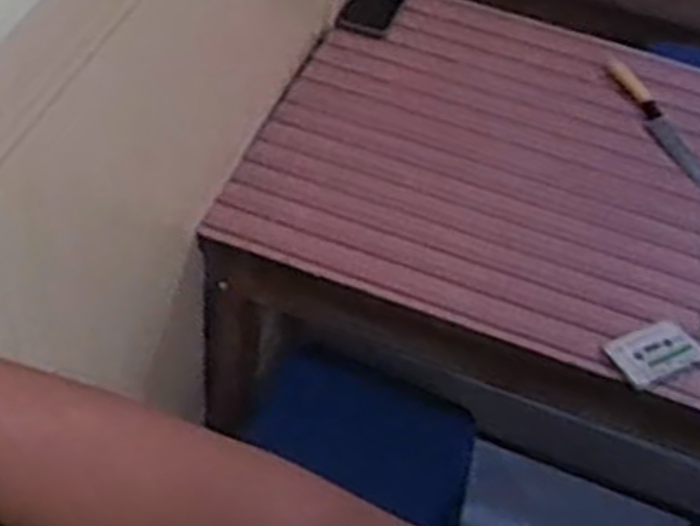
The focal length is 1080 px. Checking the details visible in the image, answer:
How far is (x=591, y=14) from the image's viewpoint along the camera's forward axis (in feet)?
7.582

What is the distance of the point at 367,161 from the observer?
1401 millimetres

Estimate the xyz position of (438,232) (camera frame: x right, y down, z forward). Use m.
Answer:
(0.105, -0.036, 1.313)

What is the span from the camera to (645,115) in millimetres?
1502

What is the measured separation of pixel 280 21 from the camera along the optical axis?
141.5 centimetres

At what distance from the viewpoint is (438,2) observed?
1.643m

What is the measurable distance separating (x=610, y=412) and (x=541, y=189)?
0.300 meters

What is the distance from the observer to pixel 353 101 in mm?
1482

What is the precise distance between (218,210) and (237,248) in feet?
0.196

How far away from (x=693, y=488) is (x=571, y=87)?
0.651 metres

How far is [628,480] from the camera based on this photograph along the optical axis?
5.717 feet

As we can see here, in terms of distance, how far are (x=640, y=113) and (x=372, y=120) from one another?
36.7 cm

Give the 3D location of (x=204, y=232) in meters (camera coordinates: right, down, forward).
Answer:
(-0.172, -0.036, 1.277)

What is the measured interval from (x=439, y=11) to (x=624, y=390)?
0.676 m

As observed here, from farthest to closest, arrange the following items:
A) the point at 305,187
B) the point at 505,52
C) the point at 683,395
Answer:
the point at 505,52
the point at 305,187
the point at 683,395

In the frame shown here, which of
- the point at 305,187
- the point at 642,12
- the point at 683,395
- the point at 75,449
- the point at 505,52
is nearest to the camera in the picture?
the point at 75,449

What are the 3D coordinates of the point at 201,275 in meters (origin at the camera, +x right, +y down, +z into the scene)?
(-0.181, 0.016, 1.316)

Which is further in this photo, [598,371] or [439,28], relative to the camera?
[439,28]

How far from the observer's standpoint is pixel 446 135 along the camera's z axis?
144.5 centimetres

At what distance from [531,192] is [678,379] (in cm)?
31.6

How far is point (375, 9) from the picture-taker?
62.36 inches

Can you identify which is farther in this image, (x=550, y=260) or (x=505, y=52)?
(x=505, y=52)

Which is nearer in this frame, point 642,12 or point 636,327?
point 636,327
